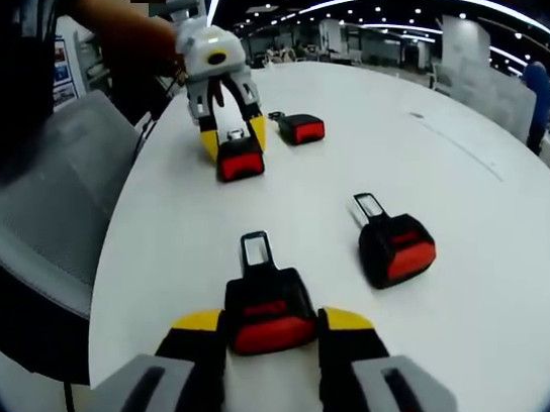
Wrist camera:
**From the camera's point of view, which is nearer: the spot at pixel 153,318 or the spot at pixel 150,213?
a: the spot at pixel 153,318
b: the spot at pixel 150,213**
a

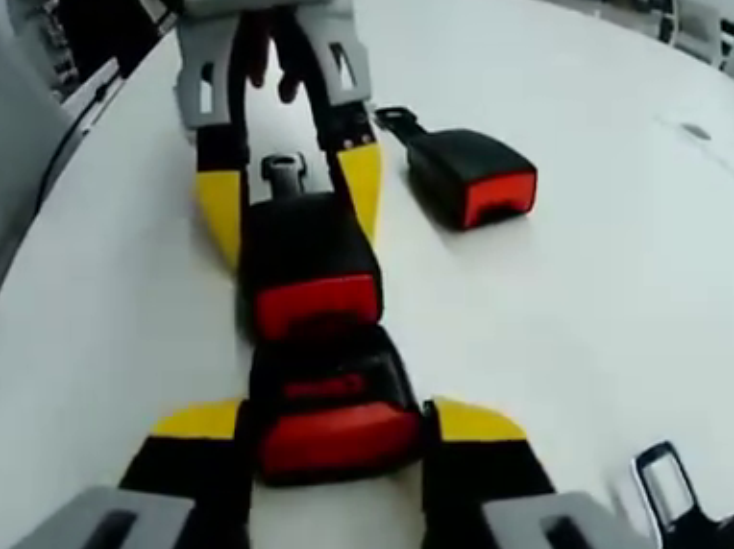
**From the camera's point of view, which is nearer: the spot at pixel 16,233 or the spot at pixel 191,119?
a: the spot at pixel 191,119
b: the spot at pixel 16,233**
a

